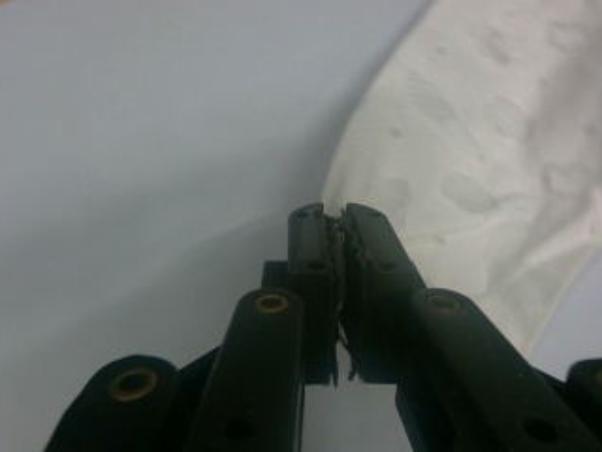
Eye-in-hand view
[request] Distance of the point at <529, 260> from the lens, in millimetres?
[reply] approx. 117 mm
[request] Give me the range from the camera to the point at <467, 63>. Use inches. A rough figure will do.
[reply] approx. 6 in
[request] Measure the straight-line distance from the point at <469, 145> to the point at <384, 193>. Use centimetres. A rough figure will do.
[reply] approx. 3 cm
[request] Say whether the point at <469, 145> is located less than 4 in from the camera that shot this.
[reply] no
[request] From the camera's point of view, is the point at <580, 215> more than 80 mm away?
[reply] yes
